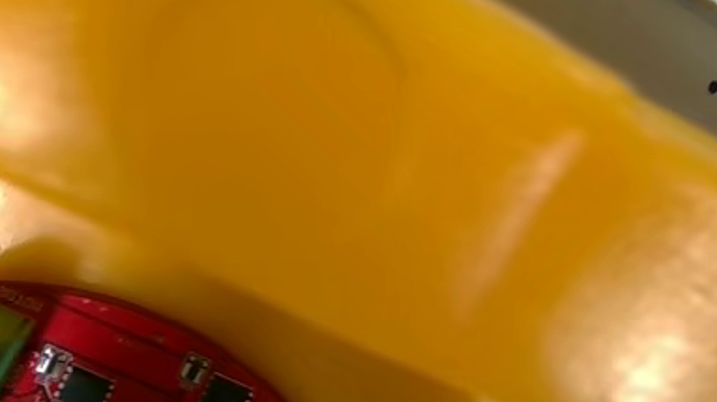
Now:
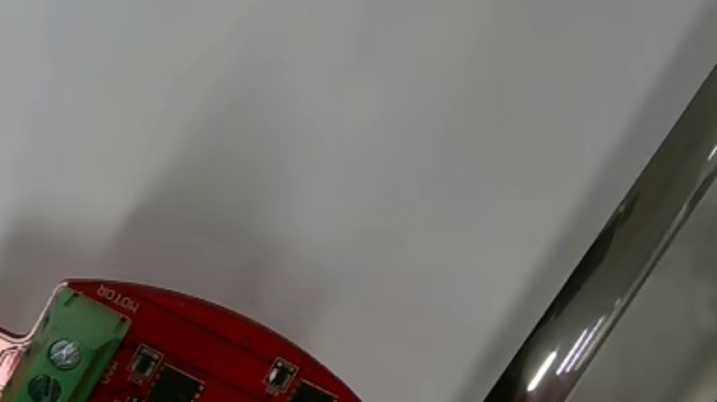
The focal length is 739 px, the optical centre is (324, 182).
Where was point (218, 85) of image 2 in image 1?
out of view
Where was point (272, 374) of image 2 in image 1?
moved
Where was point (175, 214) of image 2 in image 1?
out of view
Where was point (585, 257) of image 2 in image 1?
out of view
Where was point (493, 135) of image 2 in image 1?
out of view
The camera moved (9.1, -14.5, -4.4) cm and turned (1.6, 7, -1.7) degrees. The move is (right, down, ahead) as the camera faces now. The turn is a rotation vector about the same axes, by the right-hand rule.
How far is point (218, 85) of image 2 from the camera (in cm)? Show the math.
In image 1: out of view, so can't triangulate
Depth ≈ 11.9 cm
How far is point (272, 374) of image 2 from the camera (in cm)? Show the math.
In image 1: it moved, so can't triangulate
Depth ≈ 10.5 cm
